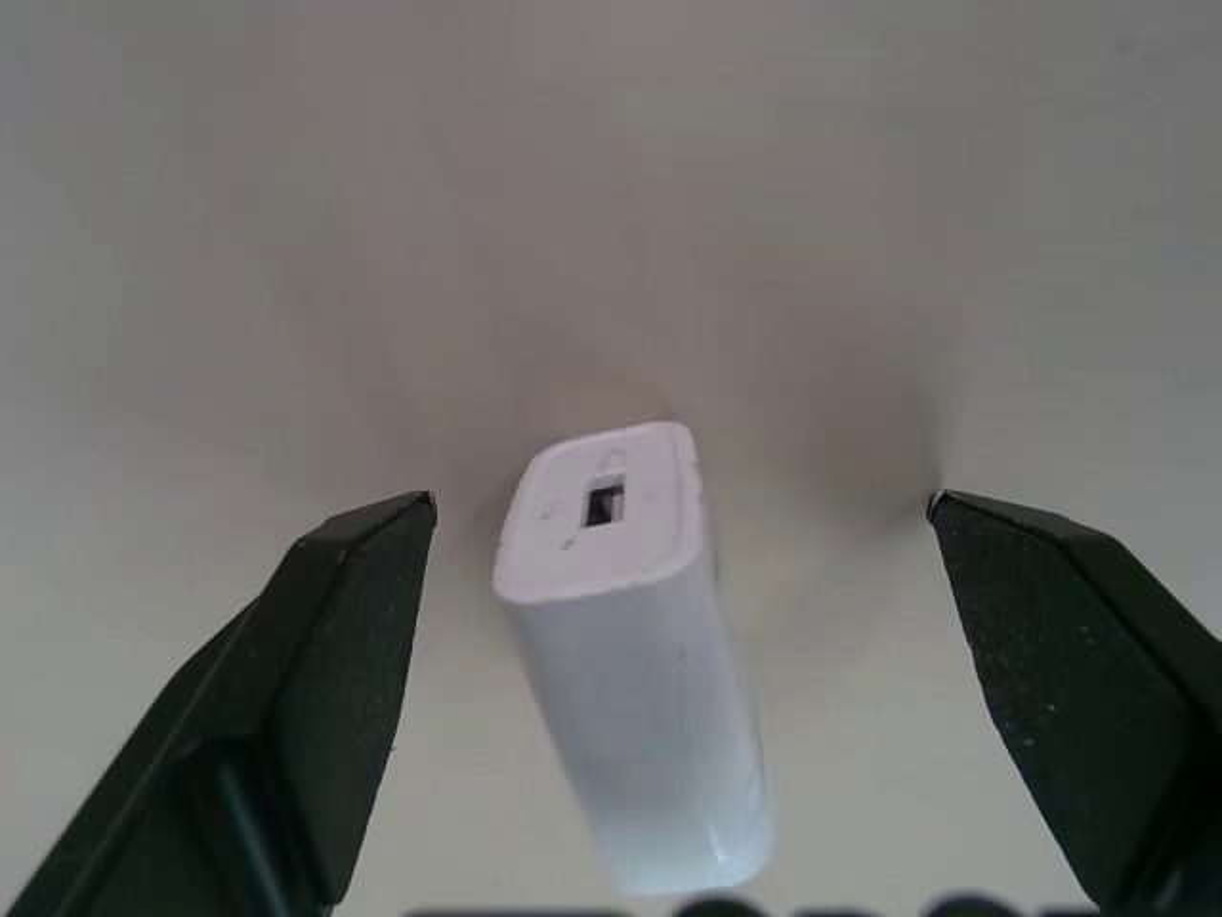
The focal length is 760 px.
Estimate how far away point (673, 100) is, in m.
0.08
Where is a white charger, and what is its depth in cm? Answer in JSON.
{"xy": [631, 669], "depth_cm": 8.1}
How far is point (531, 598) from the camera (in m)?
0.08
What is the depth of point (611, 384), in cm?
9.9
